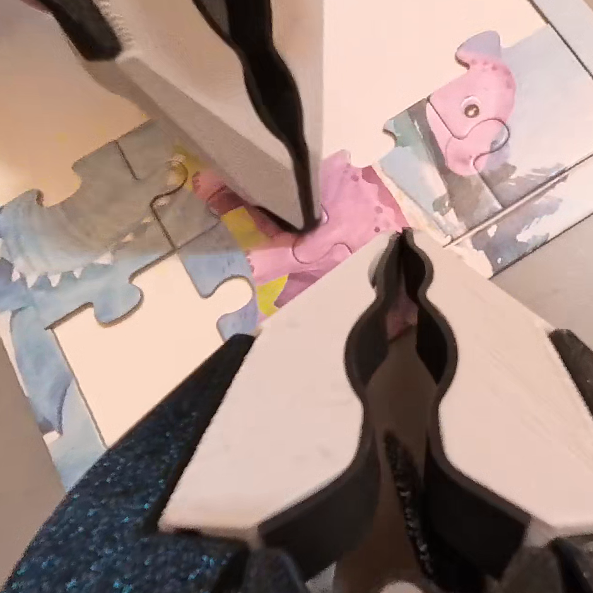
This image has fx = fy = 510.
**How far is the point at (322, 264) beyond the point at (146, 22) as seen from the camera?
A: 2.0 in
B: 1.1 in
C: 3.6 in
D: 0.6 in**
A

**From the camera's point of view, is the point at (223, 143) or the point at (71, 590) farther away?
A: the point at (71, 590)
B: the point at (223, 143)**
B

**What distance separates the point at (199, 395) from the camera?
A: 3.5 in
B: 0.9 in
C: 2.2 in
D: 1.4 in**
A

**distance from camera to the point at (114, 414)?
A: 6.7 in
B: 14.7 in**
A

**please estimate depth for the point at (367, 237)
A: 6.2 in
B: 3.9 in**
A

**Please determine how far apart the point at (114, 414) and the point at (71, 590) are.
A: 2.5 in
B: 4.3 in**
B

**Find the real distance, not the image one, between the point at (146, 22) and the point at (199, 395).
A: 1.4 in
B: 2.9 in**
B

